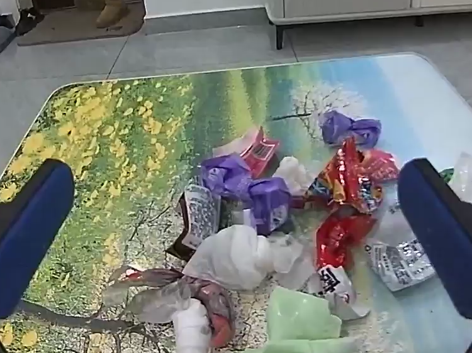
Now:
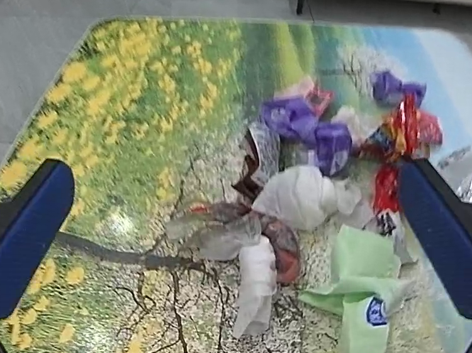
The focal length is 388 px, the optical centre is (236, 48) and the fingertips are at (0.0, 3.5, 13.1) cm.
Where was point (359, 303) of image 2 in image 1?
out of view
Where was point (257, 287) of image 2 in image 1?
[188, 352]
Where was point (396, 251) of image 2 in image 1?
[334, 311]
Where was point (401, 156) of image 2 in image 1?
[341, 206]
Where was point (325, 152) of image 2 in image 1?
[261, 209]
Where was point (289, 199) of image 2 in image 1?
[223, 261]
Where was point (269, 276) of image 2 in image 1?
[199, 340]
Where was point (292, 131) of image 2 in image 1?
[227, 190]
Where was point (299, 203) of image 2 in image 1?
[233, 264]
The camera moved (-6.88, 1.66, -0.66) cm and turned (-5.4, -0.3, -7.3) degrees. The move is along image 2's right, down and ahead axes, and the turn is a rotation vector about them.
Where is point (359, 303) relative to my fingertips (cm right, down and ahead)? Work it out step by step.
In image 1: out of view, so can't triangulate
Depth ≈ 19.5 cm
Right of the camera ≈ 7.7 cm
Down from the camera ≈ 16.1 cm
Offset = (right, down, depth) - fingertips = (7.7, 16.1, 19.5) - (0.0, 3.5, 13.1) = (7.7, 12.6, 6.4) cm
Between the fingers? no
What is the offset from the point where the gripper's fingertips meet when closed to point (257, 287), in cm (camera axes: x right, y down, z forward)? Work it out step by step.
In image 1: (188, 352)
Lens distortion: too large to triangulate
Depth ≈ 21.8 cm
Right of the camera ≈ 1.4 cm
Down from the camera ≈ 15.7 cm
Offset = (right, down, depth) - fingertips = (1.4, 15.7, 21.8) - (0.0, 3.5, 13.1) = (1.4, 12.2, 8.7) cm
Between the fingers? no
